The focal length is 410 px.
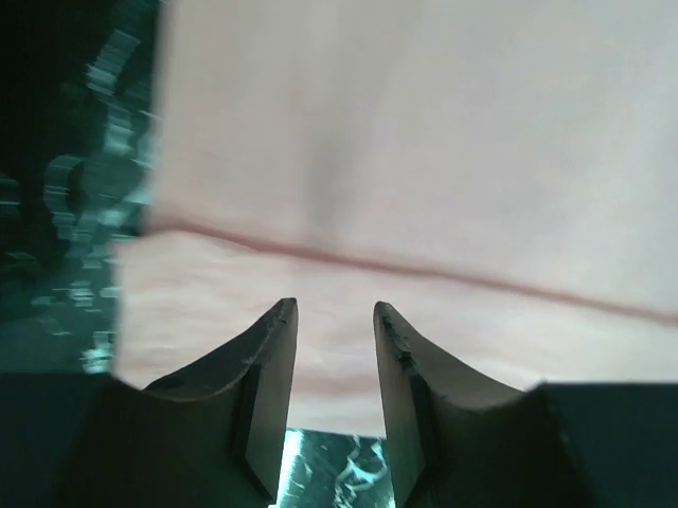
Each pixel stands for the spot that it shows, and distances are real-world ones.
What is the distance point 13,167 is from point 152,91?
71mm

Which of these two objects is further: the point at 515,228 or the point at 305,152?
the point at 515,228

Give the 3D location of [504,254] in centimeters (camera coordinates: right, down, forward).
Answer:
(8.8, -0.2, 22.1)

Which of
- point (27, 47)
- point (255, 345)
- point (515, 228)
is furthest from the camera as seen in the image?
point (515, 228)

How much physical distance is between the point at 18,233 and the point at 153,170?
0.231 feet

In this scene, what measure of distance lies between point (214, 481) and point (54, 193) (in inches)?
7.03

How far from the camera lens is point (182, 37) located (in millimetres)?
173

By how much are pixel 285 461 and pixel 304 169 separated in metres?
0.176

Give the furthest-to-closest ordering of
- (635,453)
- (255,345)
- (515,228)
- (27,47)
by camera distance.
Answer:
(515,228) > (27,47) > (255,345) > (635,453)

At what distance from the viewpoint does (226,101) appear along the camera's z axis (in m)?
0.182

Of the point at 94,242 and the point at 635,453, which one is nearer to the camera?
the point at 635,453

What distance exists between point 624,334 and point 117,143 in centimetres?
29.4

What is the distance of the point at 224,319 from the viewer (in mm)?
213

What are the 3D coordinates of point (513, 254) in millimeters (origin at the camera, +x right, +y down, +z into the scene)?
(93, -2, 222)

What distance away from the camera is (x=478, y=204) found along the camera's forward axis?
8.30 inches

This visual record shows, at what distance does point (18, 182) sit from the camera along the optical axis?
0.184 m

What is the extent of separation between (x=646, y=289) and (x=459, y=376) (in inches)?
8.72

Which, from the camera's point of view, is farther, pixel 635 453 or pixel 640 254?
pixel 640 254

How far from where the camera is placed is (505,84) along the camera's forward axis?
0.636 ft

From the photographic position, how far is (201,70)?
0.583 ft

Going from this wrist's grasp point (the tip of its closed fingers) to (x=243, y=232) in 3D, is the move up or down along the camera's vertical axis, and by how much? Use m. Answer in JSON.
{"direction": "up", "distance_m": 0.032}

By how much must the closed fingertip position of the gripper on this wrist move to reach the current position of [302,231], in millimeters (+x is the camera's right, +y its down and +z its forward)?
(-17, -32, 55)

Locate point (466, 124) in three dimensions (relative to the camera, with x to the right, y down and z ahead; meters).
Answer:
(0.061, -0.064, 0.198)

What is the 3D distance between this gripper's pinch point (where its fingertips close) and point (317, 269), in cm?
6.5

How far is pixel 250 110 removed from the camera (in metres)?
0.185

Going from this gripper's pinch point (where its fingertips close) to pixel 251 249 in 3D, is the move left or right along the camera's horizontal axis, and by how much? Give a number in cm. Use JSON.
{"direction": "left", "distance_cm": 4.2}

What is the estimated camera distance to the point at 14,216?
0.617 feet
